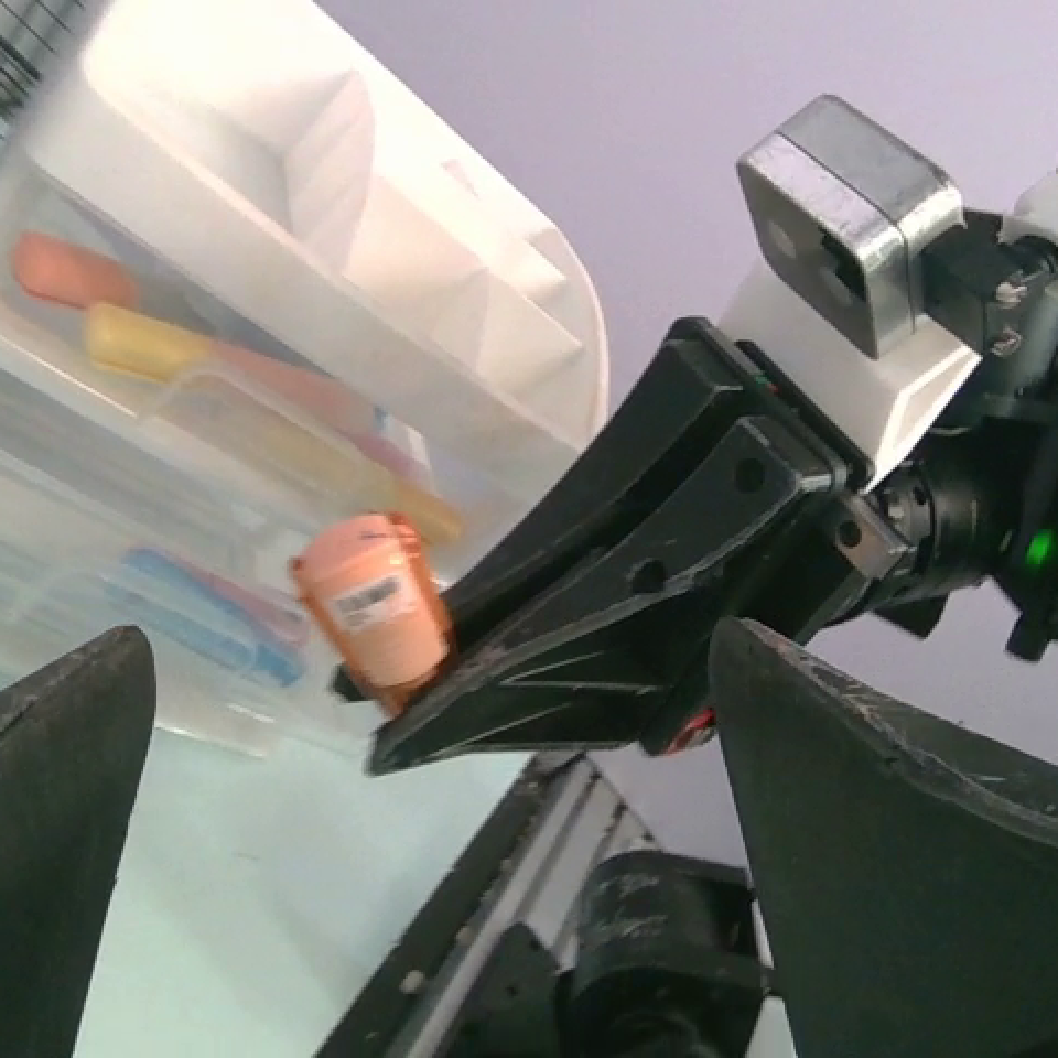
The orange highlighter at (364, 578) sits 19 cm from the camera.
